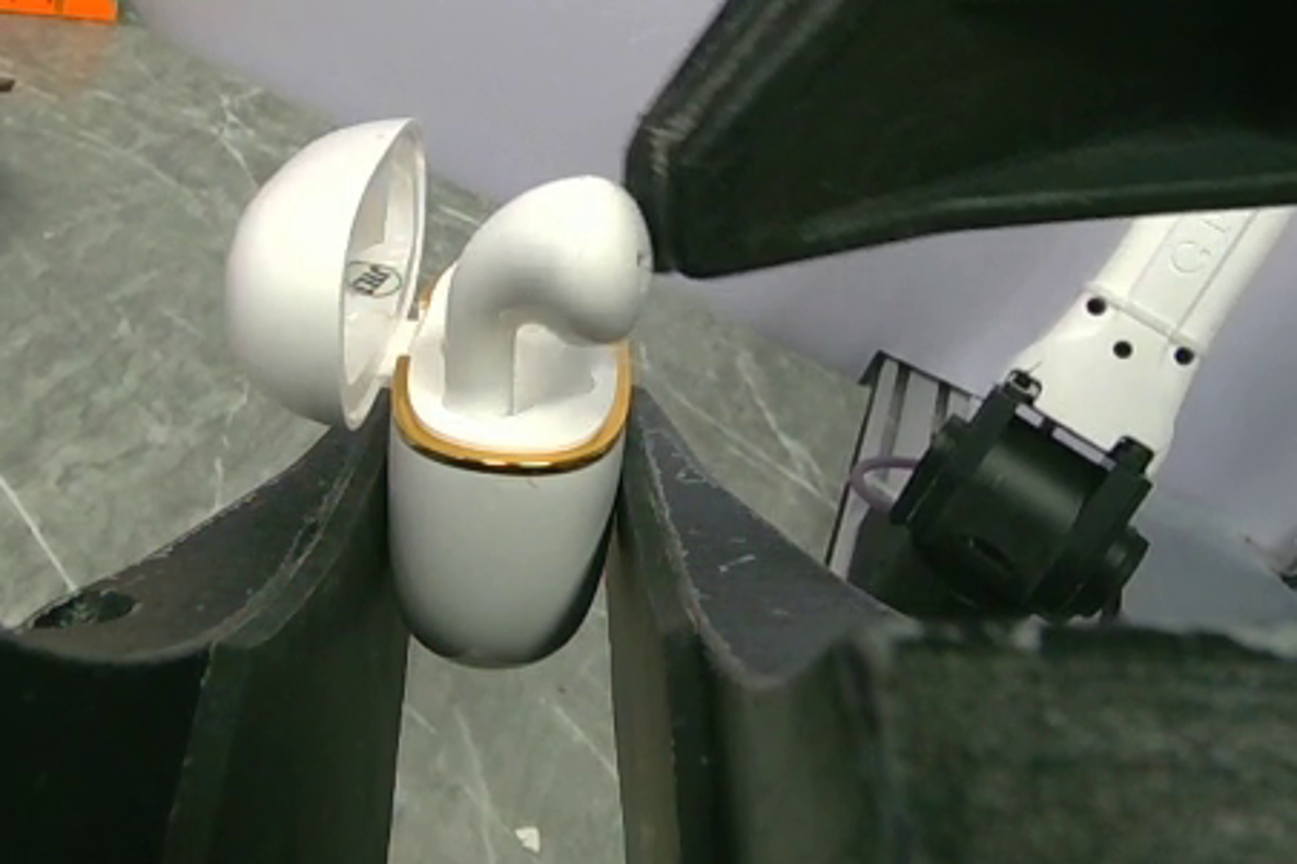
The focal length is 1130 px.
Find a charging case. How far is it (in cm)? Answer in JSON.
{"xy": [500, 498], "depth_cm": 9.7}
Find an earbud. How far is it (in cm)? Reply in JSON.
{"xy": [558, 259], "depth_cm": 9.3}
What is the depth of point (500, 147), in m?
0.82
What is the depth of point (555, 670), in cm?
45.2
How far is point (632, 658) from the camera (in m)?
0.10
